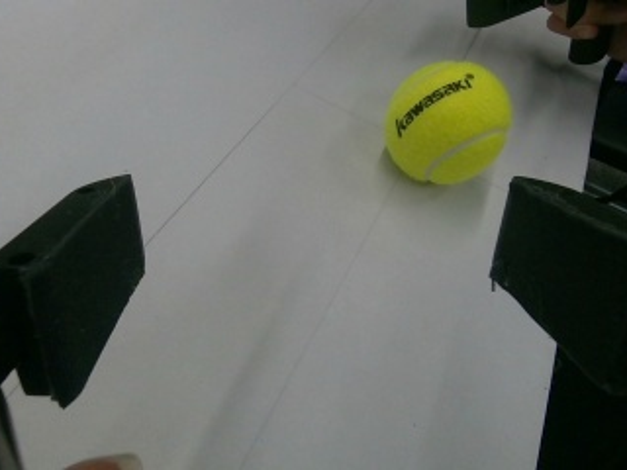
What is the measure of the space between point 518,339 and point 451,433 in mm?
62

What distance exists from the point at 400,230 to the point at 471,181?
67 millimetres

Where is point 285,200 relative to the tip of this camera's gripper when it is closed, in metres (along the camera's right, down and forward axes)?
(-0.015, -0.014, 0.127)

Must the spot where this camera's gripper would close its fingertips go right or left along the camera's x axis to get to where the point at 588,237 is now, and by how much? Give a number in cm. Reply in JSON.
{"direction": "right", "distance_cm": 4.9}

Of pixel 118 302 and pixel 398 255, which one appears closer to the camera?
pixel 118 302

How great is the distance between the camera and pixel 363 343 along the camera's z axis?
0.651 ft

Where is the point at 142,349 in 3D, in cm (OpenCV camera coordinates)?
(-7.3, 4.9, 17.7)

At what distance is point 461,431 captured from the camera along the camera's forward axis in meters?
0.186

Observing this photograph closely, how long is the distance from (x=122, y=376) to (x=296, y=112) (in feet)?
0.611

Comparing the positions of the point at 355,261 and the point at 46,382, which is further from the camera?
the point at 355,261

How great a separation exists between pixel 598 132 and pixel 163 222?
83.6cm

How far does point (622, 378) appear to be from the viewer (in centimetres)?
7.1

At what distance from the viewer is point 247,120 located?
0.263 meters

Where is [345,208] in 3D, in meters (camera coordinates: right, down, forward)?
(0.018, -0.015, 0.241)

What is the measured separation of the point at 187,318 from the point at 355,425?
3.39 inches

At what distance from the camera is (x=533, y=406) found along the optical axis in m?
0.198

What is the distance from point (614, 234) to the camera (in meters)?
0.072

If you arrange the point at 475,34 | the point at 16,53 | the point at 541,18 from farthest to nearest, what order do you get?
the point at 541,18
the point at 475,34
the point at 16,53

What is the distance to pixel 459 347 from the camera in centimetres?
20.7

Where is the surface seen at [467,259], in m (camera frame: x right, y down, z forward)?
(0.084, 0.013, 0.237)

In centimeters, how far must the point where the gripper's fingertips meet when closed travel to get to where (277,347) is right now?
9.9

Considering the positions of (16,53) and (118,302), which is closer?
(118,302)

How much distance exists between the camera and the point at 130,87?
0.259m

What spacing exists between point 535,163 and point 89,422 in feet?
0.970

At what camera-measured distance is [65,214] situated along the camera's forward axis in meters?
0.076

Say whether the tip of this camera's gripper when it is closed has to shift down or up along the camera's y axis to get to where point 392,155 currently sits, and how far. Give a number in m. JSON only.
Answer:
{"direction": "up", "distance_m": 0.041}

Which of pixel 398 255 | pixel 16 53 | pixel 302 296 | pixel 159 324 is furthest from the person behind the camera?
pixel 16 53
